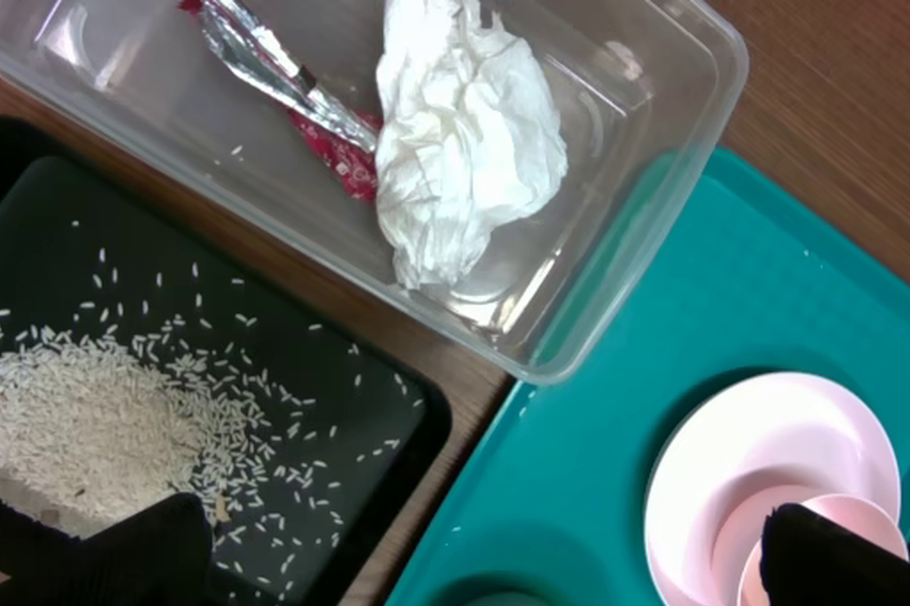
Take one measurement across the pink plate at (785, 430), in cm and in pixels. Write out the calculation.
Real span ≈ 18.1 cm
Opposite edges: (652, 572), (867, 410)
Apparent span = √((867 − 652)² + (572 − 410)²) = 269 px
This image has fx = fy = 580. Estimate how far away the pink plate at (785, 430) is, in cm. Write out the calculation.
Depth = focal length × real span / apparent span = 580 × 18.1 / 269 = 39.0 cm
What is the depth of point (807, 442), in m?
0.389
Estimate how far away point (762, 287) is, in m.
0.385
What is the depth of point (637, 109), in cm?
35.3
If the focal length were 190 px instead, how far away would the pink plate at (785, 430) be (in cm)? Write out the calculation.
Depth = focal length × real span / apparent span = 190 × 18.1 / 269 = 12.8 cm
